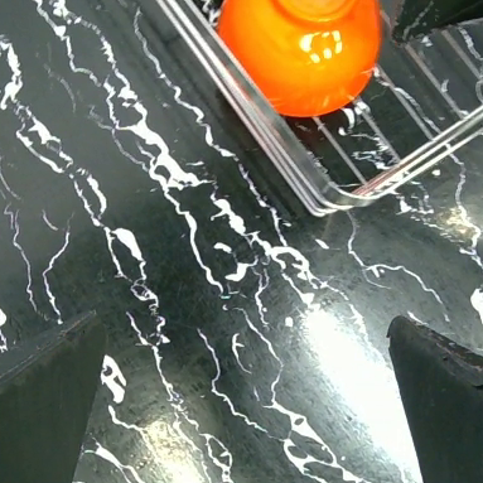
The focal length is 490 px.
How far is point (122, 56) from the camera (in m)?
0.359
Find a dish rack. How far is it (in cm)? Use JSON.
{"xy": [439, 88], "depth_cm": 37.2}
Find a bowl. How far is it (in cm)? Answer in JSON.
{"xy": [299, 25], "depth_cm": 28.6}
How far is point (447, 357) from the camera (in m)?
0.111
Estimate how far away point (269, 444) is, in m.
0.323
